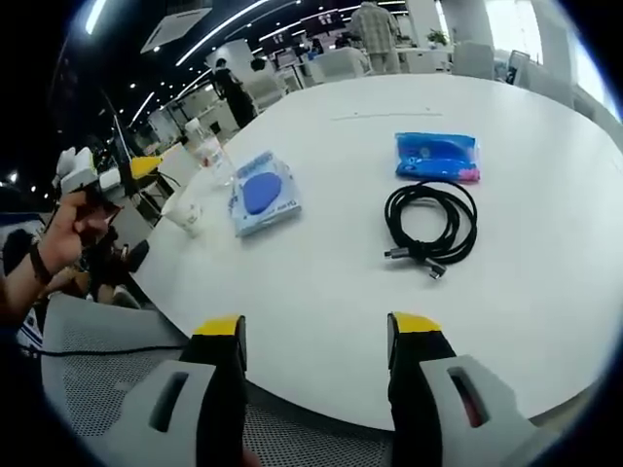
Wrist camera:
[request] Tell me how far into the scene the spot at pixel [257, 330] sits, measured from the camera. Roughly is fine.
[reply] 20cm
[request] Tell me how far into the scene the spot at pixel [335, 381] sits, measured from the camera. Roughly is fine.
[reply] 14cm
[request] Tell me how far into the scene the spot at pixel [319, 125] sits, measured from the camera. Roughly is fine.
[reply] 49cm
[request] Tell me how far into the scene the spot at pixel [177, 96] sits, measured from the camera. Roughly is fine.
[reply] 391cm
